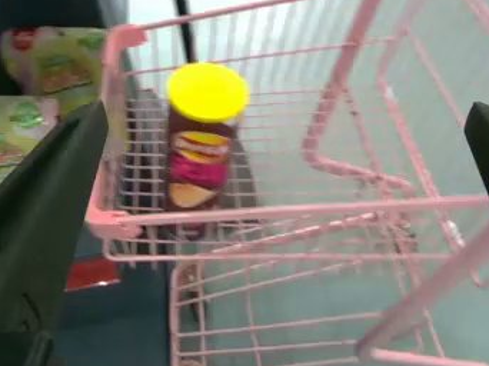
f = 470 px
For the yellow lid, the width is 0.068 m.
From where the picture was taken, the yellow lid is about 0.403 m away.
